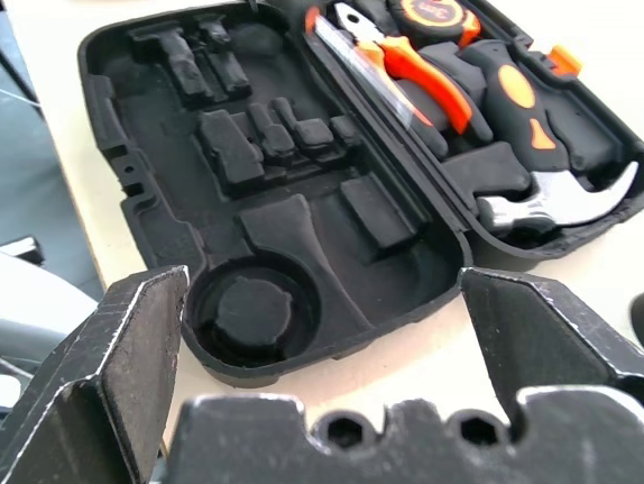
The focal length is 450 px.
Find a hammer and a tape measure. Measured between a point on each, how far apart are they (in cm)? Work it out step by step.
Hammer: at (514, 109), depth ≈ 26.8 cm
Tape measure: at (429, 21), depth ≈ 31.0 cm
Difference across the image ≈ 8.5 cm
Depth difference = 31.0 − 26.8 = 4.2 cm
Total distance = √(difference across the image² + depth difference²) = √(8.5² + 4.2²) = 9.5 cm
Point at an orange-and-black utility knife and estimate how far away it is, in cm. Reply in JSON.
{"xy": [404, 62], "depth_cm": 28.9}
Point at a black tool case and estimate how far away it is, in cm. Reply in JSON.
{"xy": [319, 227], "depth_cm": 23.6}
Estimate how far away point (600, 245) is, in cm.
24.6
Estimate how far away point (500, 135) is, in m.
0.267
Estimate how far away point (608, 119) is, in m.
0.273
